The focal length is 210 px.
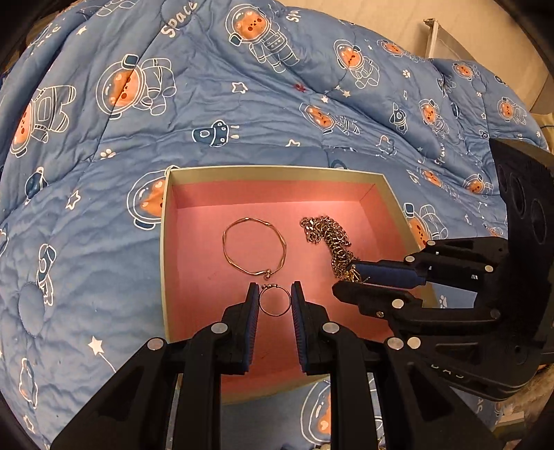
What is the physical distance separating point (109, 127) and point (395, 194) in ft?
1.204

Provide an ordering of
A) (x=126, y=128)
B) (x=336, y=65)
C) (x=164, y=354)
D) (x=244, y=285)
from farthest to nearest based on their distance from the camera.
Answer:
1. (x=336, y=65)
2. (x=126, y=128)
3. (x=244, y=285)
4. (x=164, y=354)

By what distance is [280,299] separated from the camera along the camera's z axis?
15.8 cm

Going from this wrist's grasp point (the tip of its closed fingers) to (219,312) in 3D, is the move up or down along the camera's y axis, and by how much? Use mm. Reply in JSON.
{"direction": "down", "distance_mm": 22}

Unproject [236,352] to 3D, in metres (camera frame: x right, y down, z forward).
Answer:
(-0.015, 0.045, 0.070)

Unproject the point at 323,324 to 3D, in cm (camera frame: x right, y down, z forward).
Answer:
(2.0, 3.8, 8.0)

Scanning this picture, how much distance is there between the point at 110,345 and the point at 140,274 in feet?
0.203

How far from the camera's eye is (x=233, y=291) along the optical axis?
0.152 meters

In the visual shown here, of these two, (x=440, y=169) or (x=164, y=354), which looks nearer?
(x=164, y=354)

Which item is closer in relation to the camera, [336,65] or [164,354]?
[164,354]

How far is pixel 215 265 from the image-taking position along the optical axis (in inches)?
6.18

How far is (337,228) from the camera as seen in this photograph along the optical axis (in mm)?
201

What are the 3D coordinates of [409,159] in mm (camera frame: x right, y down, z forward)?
(276, -153, 357)

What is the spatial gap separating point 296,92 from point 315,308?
33.7cm

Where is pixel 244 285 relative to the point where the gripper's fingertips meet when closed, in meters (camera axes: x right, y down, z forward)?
(-0.024, 0.005, 0.025)

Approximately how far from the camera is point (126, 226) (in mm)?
148

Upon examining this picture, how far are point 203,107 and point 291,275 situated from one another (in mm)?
235

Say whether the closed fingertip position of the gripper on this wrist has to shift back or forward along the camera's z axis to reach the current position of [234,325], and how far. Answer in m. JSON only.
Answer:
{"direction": "back", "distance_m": 0.047}

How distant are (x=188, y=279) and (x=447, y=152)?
1.847 feet

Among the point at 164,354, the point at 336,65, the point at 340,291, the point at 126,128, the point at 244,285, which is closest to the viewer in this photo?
the point at 164,354

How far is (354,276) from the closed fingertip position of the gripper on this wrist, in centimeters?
6.1

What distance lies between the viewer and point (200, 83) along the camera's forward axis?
0.718ft

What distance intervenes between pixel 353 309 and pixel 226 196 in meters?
0.146

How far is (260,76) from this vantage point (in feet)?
0.857

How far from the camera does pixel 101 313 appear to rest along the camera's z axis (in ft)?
0.356

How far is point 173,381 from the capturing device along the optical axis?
0.196ft

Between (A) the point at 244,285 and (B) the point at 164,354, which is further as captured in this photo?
(A) the point at 244,285
